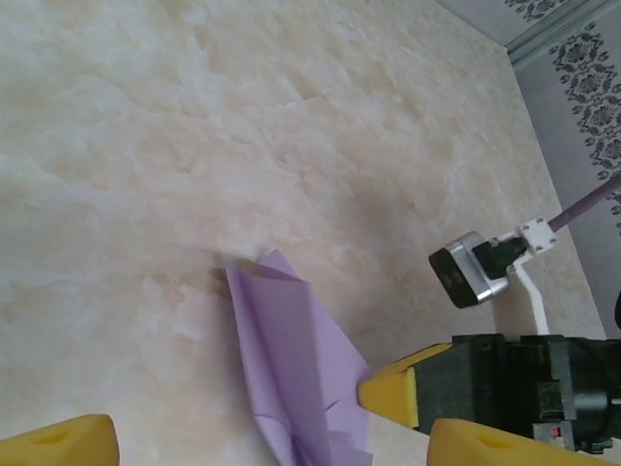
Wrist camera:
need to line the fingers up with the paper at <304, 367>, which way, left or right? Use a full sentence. Aligning the TCP with the paper at <304, 367> requires a shift to the right.
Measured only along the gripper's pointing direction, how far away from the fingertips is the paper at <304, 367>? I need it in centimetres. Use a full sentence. Counting only the direction the gripper points, the paper at <304, 367> is ahead of the jaw tips by 13.4 centimetres.
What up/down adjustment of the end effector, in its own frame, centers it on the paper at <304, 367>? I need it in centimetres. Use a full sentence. In the end effector's frame, the vertical correction needed to align with the paper at <304, 367> is 8.5 centimetres down.
